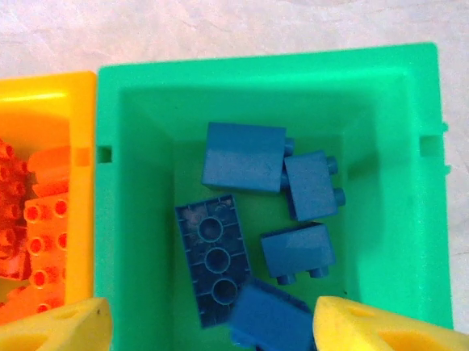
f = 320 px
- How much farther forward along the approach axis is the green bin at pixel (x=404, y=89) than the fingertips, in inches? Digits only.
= 1.6
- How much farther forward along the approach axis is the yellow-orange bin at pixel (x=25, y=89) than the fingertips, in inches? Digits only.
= 2.6
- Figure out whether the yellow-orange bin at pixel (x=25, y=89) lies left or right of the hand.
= left
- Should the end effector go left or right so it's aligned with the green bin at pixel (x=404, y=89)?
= right
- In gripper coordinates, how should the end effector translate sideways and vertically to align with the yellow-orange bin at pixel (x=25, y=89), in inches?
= 3.0 left / 2.1 up
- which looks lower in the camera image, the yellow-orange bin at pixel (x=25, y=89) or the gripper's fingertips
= the gripper's fingertips
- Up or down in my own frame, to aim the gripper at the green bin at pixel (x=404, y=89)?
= up
